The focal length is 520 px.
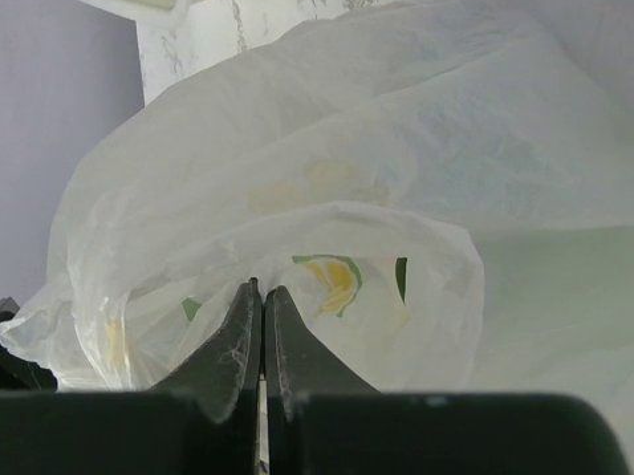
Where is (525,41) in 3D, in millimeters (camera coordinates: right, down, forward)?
(104, -98, 264)

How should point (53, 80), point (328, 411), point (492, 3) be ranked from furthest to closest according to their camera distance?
point (53, 80) > point (492, 3) > point (328, 411)

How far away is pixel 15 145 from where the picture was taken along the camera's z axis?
674 millimetres

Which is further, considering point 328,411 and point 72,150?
point 72,150

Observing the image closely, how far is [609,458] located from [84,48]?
0.79m

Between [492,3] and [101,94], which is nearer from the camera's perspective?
[492,3]

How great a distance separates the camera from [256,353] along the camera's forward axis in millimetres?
97

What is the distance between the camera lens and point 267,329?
111 millimetres

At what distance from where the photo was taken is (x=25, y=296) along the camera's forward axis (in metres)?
0.76

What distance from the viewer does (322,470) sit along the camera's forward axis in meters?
0.03

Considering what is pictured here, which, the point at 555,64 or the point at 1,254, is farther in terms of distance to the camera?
the point at 1,254

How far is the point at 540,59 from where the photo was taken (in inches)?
10.21

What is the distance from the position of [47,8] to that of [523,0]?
0.61 meters

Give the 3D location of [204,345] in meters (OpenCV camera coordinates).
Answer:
(-0.021, 0.020, 0.097)

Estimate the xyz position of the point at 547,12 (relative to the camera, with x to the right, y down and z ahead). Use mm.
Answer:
(121, -119, 279)

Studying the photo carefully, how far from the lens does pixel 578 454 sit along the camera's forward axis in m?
0.03

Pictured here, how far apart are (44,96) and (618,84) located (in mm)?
676

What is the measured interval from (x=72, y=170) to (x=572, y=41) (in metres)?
0.68

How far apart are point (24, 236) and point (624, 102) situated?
744 millimetres

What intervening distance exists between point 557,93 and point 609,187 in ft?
0.16

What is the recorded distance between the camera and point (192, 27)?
557mm

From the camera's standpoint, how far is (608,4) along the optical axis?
0.26 meters

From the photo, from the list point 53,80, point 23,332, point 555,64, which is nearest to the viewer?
point 23,332
